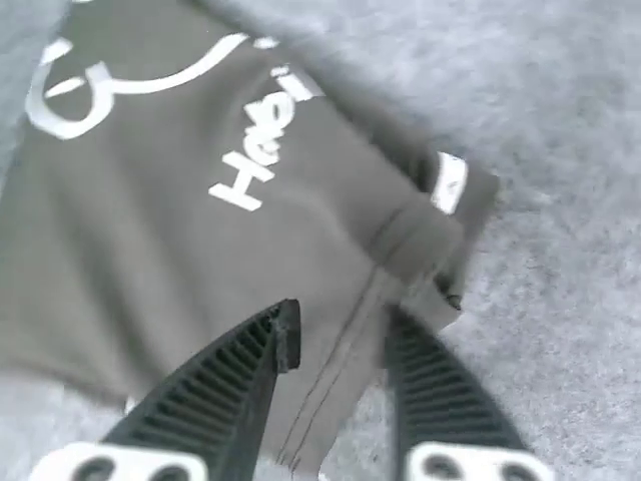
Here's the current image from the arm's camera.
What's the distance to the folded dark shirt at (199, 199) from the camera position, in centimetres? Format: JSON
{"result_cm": 16.2}
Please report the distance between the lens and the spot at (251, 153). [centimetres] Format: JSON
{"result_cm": 16.0}
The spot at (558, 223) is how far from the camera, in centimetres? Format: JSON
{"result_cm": 20.2}
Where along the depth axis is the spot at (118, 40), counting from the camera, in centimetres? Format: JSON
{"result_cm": 14.7}
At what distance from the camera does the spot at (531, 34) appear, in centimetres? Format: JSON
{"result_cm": 18.2}
